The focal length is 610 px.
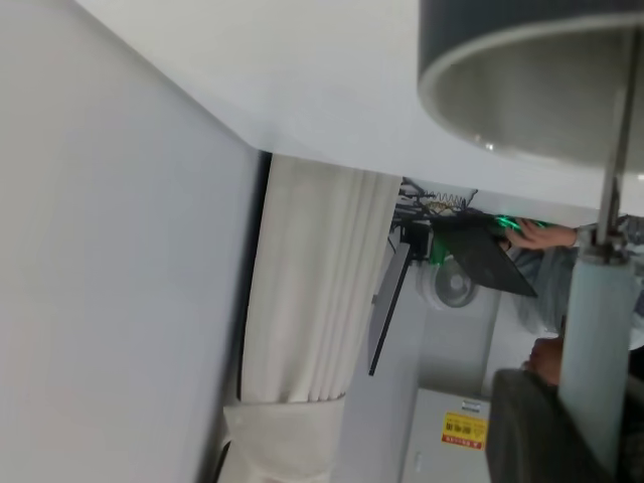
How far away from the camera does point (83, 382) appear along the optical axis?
0.44 meters

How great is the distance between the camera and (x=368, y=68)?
350mm

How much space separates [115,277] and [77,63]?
160mm

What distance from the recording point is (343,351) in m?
0.84

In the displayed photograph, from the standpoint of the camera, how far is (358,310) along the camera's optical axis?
83.4cm

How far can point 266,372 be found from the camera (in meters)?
0.81

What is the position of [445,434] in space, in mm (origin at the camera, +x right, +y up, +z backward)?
(693, -1012, -3329)

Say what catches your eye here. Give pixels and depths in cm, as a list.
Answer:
- pale blue handle [599,352]: 10.9 cm

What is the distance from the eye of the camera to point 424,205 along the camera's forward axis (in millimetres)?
1597

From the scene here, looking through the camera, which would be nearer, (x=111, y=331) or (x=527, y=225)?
(x=111, y=331)

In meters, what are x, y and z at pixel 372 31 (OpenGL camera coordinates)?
(0.027, 0.104, -0.296)

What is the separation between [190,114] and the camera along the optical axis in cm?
51.9

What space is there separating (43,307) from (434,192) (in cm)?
107.2

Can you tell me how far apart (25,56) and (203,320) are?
39.8 cm

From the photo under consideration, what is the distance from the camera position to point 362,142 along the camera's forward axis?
56.5 cm

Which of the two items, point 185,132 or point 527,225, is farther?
point 527,225

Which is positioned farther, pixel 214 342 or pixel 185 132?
pixel 214 342

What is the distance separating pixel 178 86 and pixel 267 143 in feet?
0.59
